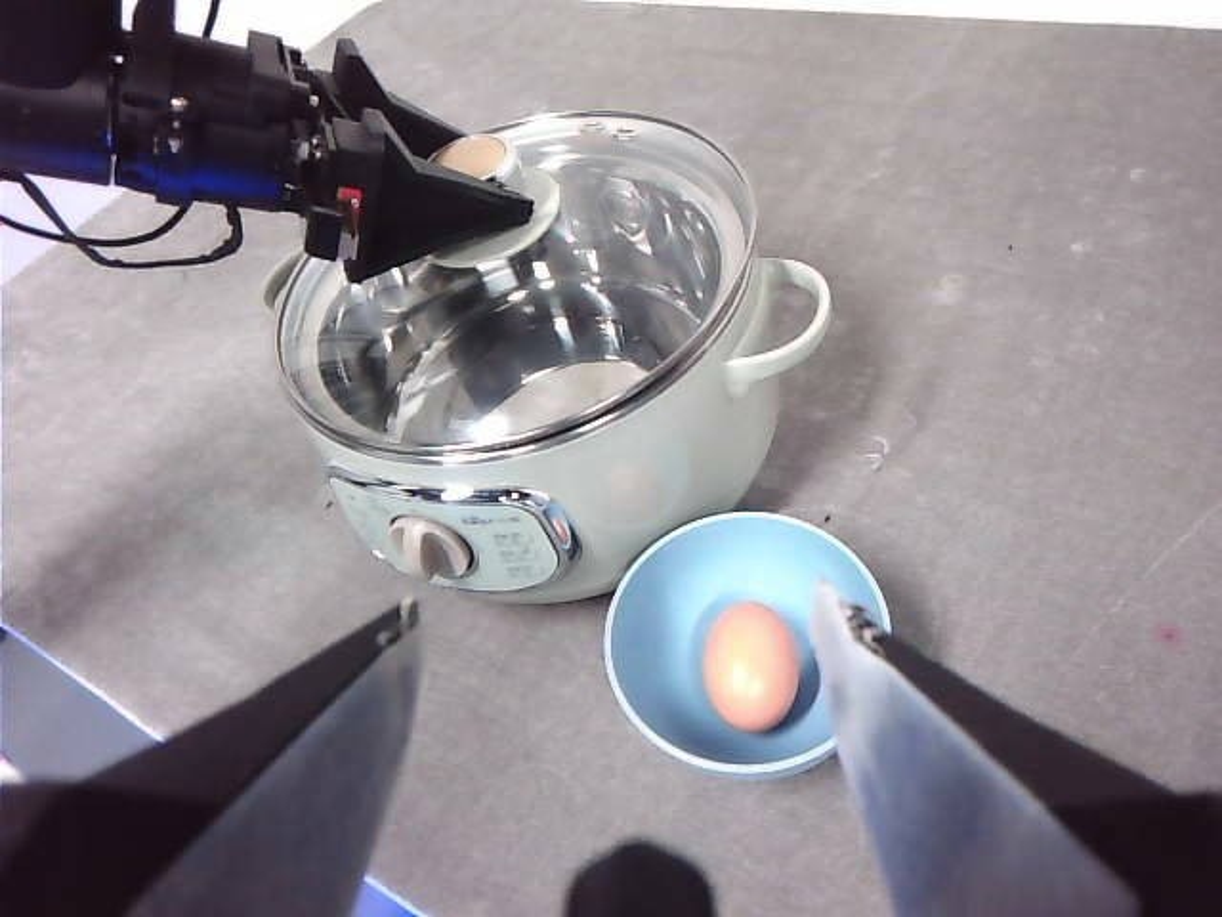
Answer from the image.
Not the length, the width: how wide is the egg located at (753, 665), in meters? 0.041 m
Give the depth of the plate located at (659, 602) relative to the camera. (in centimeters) 39.9 cm
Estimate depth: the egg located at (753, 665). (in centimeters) 36.8 cm
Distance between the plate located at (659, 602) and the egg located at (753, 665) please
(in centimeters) 5.4 cm
